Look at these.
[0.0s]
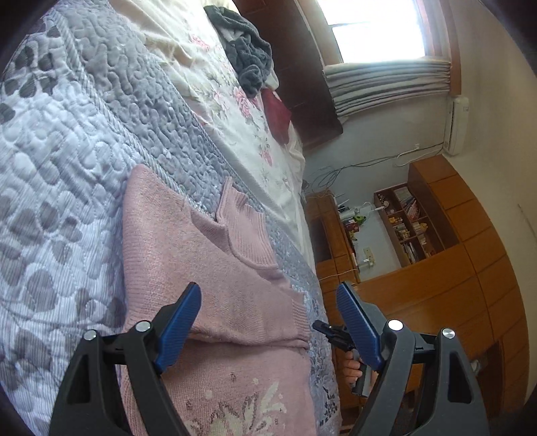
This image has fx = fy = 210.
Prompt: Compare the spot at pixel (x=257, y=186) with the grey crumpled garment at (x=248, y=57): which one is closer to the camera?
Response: That would be the spot at pixel (x=257, y=186).

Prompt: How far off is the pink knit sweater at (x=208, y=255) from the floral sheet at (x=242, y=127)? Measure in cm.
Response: Straight line: 51.0 cm.

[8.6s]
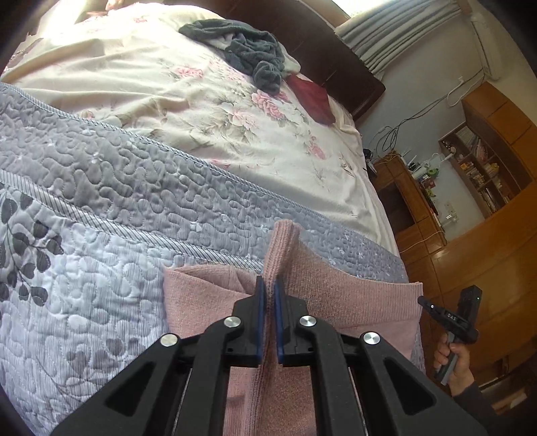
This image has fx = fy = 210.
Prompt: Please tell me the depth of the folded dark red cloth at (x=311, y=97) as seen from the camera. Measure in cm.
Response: It's about 93.7 cm away.

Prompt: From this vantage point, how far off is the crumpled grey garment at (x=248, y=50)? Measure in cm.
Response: It's roughly 64.4 cm from the lens.

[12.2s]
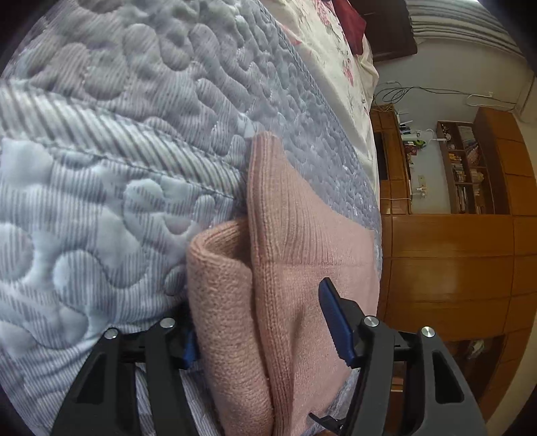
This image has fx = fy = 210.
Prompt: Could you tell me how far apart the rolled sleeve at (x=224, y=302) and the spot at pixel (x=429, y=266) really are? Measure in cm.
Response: I get 184.1 cm.

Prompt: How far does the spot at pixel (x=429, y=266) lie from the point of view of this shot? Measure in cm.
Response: The camera is 129.4 cm from the spot at pixel (x=429, y=266).

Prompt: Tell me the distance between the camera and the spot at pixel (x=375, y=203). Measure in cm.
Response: 62.3 cm.

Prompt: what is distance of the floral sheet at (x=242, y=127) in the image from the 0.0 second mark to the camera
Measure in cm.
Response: The floral sheet at (x=242, y=127) in the image from the 0.0 second mark sits about 61.2 cm away.

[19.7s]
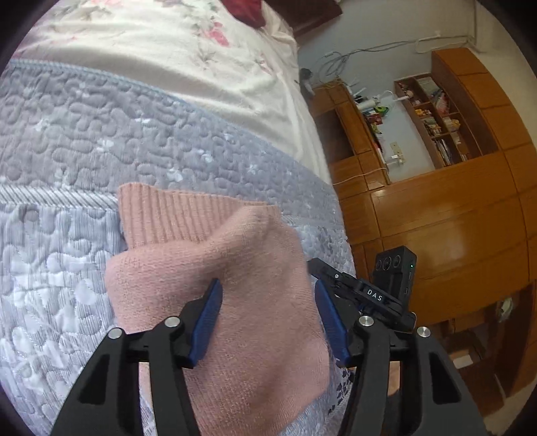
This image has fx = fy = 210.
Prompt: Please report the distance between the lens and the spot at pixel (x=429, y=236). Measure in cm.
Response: It's roughly 113.4 cm from the lens.

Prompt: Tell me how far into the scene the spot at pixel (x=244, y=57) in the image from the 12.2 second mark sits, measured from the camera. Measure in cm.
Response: About 10.1 cm.

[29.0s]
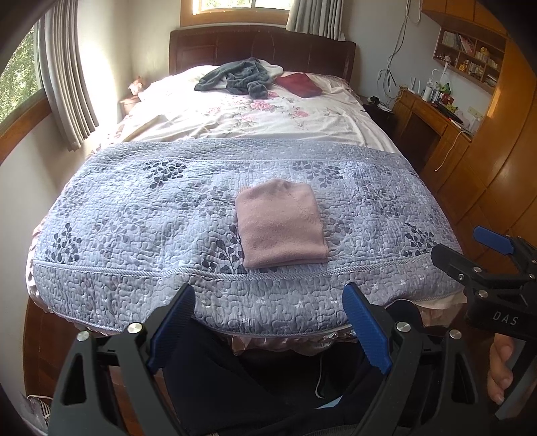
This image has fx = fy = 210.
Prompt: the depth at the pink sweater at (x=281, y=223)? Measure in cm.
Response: The pink sweater at (x=281, y=223) sits about 51.3 cm away.

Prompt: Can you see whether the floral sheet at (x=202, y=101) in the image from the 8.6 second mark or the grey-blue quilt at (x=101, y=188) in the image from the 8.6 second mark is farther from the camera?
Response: Looks like the floral sheet.

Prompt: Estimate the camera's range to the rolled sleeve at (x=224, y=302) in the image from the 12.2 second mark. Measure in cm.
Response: Estimated at 7.5 cm.

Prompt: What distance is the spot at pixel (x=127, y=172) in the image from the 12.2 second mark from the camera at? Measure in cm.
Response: Roughly 5.4 cm.

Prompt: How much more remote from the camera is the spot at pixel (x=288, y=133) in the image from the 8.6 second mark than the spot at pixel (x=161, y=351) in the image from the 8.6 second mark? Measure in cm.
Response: About 57.9 cm.

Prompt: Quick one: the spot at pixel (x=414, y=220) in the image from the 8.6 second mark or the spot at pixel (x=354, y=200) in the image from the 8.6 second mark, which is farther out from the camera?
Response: The spot at pixel (x=414, y=220) in the image from the 8.6 second mark lies farther out.

